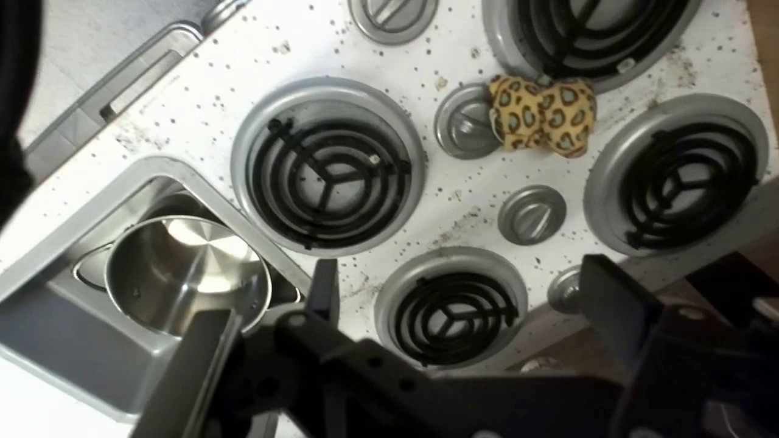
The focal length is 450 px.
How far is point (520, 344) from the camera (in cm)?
42.1
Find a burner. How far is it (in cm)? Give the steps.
Location: (455, 309)
Edge pixels: (394, 328), (516, 308)
Size in the image = sqrt((516 - 394)^2 + (328 - 308)^2) = 124 px
True size ≈ 10.7 cm
Depth = focal length * true size / size in the image = 450 * 10.7 / 124 = 38.8 cm
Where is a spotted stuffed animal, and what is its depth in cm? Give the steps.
Location: (542, 116)
Edge pixels: (490, 114), (596, 119)
Size in the image = sqrt((596 - 490)^2 + (119 - 114)^2) = 106 px
True size ≈ 6.3 cm
Depth = focal length * true size / size in the image = 450 * 6.3 / 106 = 26.7 cm
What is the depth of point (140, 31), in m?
0.69
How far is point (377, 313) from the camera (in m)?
0.38
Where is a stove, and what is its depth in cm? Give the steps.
Location: (599, 40)
Edge pixels: (492, 46), (672, 46)
Size in the image = 672 - 492 = 180 px
True size ≈ 11.4 cm
Depth = focal length * true size / size in the image = 450 * 11.4 / 180 = 28.5 cm
